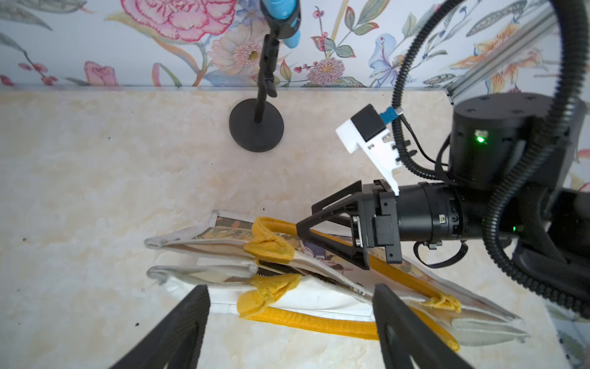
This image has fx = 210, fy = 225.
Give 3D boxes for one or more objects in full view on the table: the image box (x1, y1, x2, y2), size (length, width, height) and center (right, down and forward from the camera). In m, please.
- black metal stand: [229, 33, 284, 152]; [0.104, 0.099, 0.187]; [-0.057, -0.133, 0.340] m

